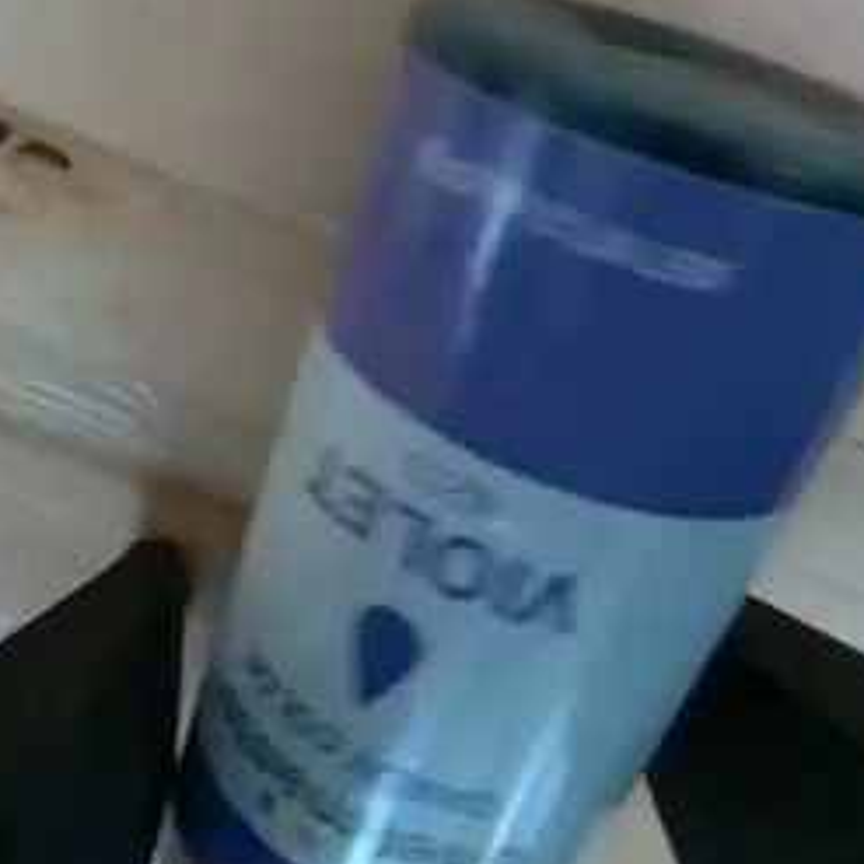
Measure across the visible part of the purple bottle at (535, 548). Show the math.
True span ≈ 3.2 cm
Edges: (270, 466), (734, 611)
Span in pixels = √((734 - 270)² + (611 - 466)²) = 486 px
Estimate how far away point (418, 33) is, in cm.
7.0
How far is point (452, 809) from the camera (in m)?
0.076
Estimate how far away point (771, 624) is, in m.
0.087
